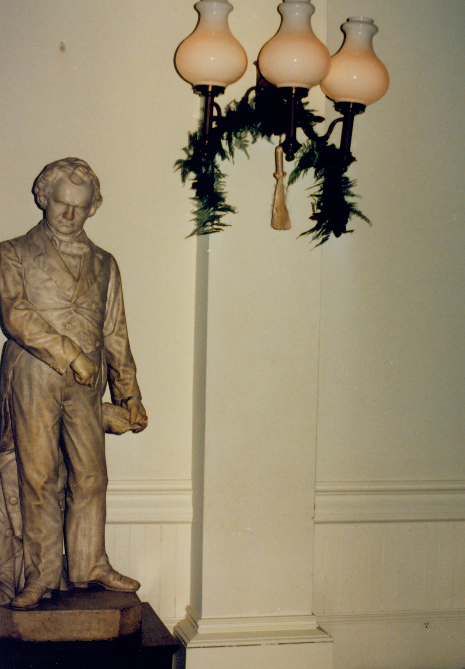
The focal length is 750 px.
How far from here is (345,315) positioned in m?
2.74

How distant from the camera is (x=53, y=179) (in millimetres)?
2179

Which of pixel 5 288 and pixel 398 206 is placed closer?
pixel 5 288

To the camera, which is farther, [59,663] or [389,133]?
[389,133]

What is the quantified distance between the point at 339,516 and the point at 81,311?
1.22 m

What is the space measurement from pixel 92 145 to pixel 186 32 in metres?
0.51

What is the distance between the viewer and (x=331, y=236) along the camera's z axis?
270 cm

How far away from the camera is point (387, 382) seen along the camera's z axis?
2.79 meters

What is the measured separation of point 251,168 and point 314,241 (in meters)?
0.32

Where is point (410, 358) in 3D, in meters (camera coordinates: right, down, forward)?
(0.66, 0.09, 2.81)

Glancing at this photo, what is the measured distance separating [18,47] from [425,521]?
219 cm

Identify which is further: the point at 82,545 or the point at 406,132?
the point at 406,132

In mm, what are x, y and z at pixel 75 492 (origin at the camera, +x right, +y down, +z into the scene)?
(-463, 466, 2227)

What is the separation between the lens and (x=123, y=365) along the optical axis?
2.36 meters

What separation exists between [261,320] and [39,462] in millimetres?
833

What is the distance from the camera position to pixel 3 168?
8.00 feet

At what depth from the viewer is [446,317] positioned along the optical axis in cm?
284

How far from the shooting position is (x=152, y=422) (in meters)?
2.60

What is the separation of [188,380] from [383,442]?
2.52 ft

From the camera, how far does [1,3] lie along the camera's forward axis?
7.91 feet

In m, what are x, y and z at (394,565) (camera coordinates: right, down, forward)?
(0.59, 0.84, 2.79)
